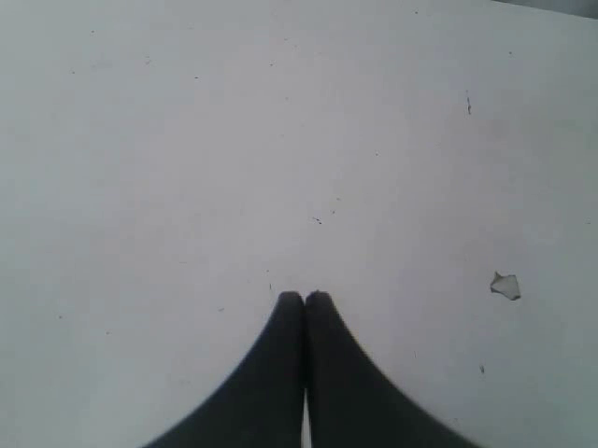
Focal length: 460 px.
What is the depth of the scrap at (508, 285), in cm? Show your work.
Physical size ≈ 1.9 cm
Edges: (493, 279), (519, 290)
Apparent size = √((519 − 493)² + (290 − 279)²) = 28 px
Depth = focal length × physical size / apparent size = 460 × 1.9 / 28 = 31.2 cm
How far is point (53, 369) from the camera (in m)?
0.256
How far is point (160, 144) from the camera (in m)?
0.384
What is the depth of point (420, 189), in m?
0.380
